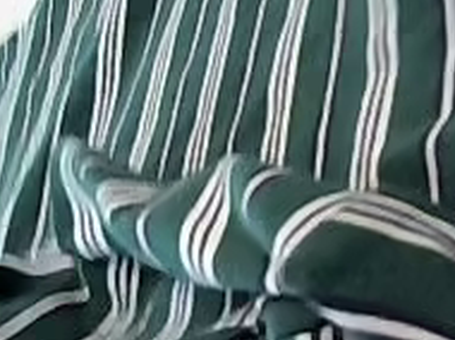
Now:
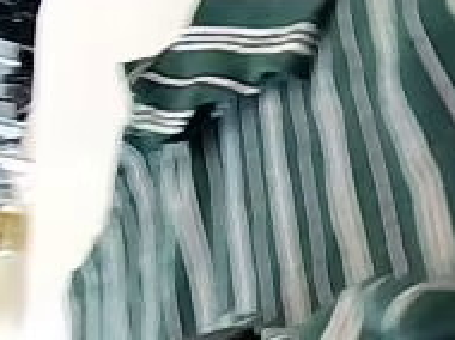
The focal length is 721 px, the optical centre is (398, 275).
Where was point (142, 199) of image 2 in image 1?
[76, 0]
